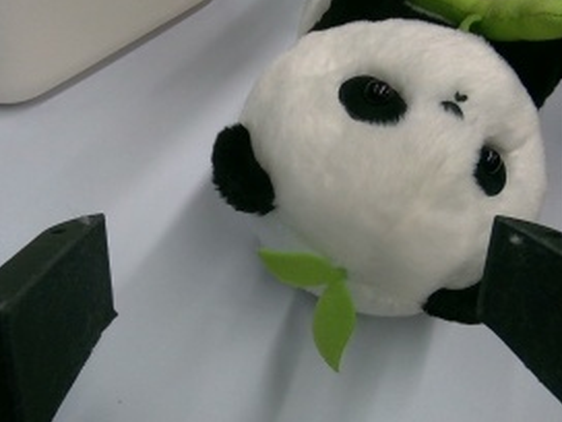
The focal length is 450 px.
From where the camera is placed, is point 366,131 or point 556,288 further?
point 366,131

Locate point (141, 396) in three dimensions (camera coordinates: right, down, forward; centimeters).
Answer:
(-5.8, 7.7, 18.5)

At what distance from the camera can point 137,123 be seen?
0.930 ft

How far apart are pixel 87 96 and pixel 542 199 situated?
26.7 centimetres

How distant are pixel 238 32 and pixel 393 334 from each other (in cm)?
27.0

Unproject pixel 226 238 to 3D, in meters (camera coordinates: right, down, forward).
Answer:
(-0.030, 0.015, 0.240)

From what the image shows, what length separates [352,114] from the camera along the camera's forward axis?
165 mm

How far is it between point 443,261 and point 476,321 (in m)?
0.029

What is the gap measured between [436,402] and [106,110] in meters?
0.251

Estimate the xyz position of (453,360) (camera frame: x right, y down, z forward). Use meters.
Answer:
(0.081, 0.071, 0.217)

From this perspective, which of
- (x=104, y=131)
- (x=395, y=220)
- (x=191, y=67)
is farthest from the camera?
(x=191, y=67)

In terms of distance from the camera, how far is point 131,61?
1.059 feet

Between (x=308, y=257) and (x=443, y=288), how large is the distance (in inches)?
2.06

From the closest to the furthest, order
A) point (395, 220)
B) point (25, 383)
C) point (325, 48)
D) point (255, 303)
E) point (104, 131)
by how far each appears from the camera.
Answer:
point (25, 383)
point (395, 220)
point (325, 48)
point (255, 303)
point (104, 131)

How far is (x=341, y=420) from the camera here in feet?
0.631

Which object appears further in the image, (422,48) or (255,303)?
(255,303)

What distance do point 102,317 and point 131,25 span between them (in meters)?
0.277

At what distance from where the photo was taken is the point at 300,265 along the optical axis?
0.568ft

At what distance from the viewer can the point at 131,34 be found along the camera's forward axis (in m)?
0.317

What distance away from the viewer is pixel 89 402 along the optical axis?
0.180 m

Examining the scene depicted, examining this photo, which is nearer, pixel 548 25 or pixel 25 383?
pixel 25 383

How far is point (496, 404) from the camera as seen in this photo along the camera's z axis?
20.7 centimetres

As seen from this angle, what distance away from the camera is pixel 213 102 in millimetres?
308
